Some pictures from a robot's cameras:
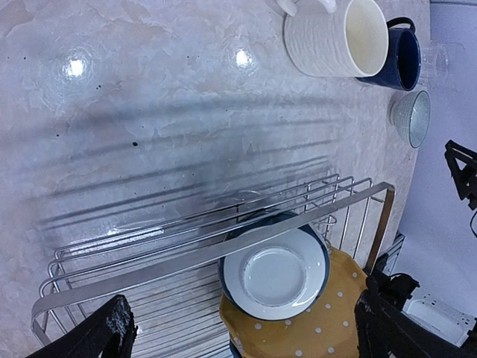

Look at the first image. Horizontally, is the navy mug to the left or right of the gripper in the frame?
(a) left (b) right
(b) right
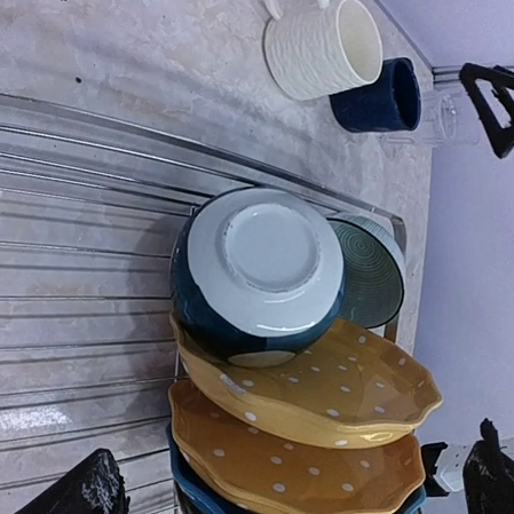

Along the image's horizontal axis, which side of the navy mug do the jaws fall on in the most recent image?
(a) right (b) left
(b) left
